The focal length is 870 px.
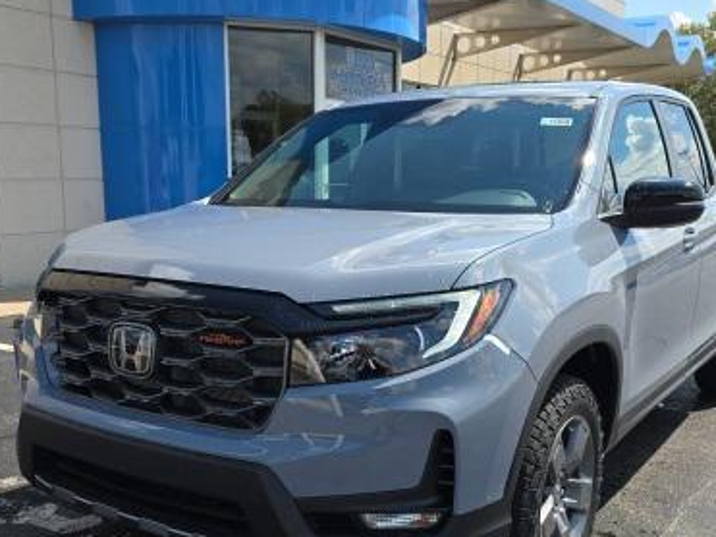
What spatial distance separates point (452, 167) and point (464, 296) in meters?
1.24

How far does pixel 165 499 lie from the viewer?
2.63m

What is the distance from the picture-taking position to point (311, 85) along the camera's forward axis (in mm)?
11951

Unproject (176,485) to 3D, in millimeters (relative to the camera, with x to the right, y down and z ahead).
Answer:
(-531, 635, 2512)

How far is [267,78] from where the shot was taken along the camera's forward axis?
38.4 ft

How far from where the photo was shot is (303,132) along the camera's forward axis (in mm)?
4345

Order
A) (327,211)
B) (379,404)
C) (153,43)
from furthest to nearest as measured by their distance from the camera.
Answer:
(153,43) → (327,211) → (379,404)

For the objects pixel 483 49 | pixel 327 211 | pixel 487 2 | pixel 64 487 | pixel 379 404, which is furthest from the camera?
pixel 483 49

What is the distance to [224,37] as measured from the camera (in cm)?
1124

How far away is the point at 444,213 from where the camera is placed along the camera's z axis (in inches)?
130

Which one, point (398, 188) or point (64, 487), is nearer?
point (64, 487)

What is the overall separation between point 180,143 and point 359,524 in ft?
30.7

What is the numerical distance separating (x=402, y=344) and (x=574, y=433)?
997 millimetres

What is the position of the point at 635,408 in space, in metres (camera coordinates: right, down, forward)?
(1.18, 0.60, 3.70)

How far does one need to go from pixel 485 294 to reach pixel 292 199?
1.45 metres

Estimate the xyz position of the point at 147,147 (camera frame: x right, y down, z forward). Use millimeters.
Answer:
(-2682, -1528, 11184)

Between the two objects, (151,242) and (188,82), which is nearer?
(151,242)

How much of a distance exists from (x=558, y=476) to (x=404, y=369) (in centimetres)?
92

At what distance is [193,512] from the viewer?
257cm

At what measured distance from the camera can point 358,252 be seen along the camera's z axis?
266cm

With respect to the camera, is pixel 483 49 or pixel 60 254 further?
pixel 483 49

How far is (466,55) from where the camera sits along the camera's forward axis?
823 inches

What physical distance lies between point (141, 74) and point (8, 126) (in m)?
1.77
